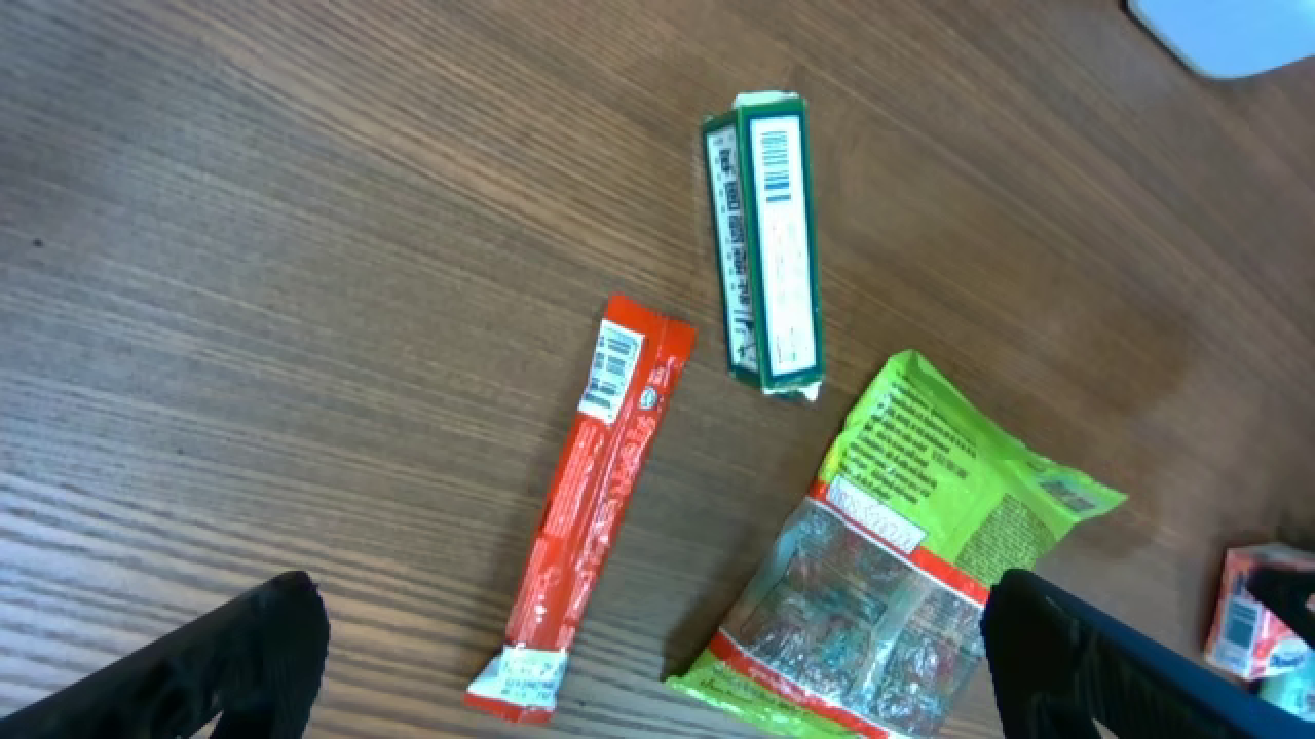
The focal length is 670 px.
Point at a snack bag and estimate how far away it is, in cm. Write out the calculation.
Position in the image: (646, 341)
Endpoints: (547, 501), (616, 527)
Apparent size = sqrt((616 - 547)**2 + (527 - 501)**2) = 74 px
Actual size ~ 2.7 cm
Depth = focal length * actual size / apparent size = 670 * 2.7 / 74 = 24.4 cm
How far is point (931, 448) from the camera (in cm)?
26.7
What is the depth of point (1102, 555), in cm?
36.1
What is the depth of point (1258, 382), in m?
0.389
